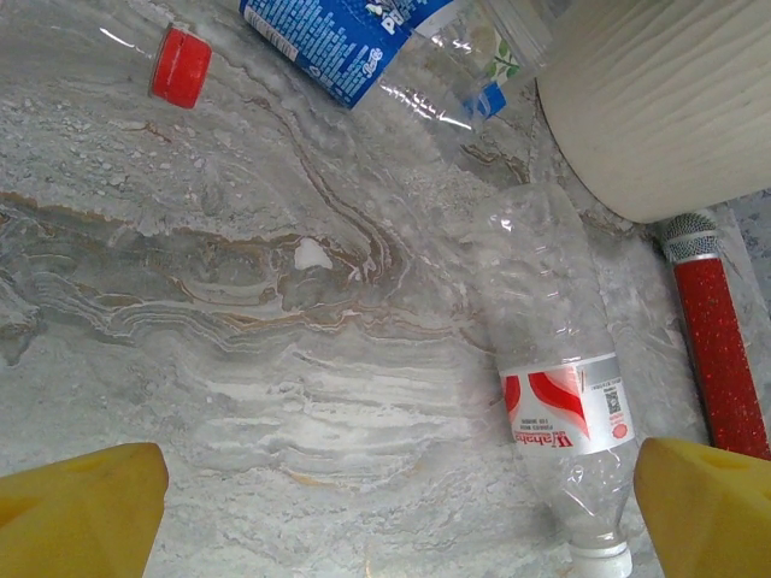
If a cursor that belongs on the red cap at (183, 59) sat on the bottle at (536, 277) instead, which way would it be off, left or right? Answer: right
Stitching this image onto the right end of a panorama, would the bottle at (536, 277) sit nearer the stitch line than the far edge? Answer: no
